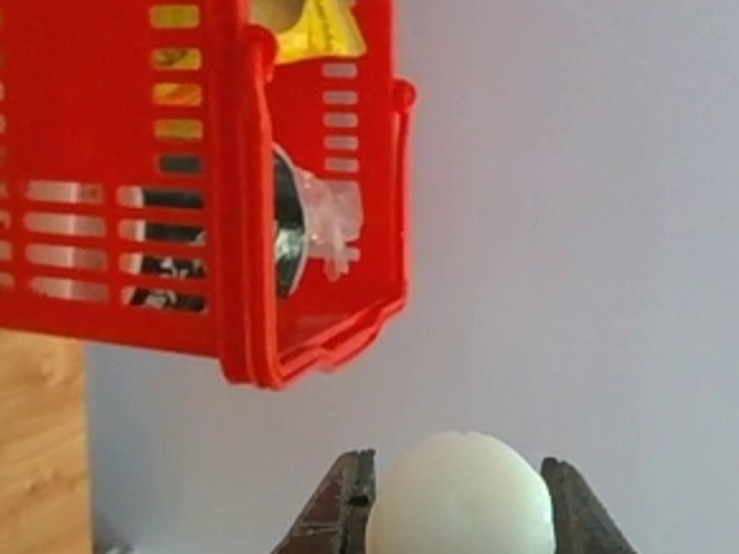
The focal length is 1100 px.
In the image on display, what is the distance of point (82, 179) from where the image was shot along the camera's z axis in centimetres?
51.9

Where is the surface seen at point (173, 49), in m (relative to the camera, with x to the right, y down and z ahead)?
(-0.086, -0.101, 0.503)

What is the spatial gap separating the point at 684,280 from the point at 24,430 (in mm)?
477

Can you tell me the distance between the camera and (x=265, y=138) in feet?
1.582

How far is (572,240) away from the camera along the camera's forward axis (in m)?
0.814

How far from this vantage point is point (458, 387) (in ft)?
2.769

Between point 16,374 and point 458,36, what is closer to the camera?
point 16,374

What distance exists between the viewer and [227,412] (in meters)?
0.890

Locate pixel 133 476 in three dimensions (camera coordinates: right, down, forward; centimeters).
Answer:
(-19.1, 16.4, 91.3)

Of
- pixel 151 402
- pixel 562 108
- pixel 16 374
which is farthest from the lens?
pixel 151 402

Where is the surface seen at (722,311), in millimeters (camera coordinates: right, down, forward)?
(261, 25, 792)

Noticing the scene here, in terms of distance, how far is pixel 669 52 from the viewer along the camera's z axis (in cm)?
78.8

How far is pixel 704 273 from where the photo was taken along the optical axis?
793 millimetres

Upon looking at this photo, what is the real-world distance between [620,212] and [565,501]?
0.715m

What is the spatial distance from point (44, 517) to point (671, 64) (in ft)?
1.810

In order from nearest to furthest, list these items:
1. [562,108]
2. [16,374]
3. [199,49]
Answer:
[199,49]
[16,374]
[562,108]

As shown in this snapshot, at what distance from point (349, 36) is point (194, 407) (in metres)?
0.364

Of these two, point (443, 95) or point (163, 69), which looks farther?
point (443, 95)

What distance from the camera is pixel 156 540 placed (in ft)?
3.001

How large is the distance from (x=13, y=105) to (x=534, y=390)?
0.451m

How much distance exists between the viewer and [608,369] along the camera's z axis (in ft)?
2.677

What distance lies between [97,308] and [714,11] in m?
0.497
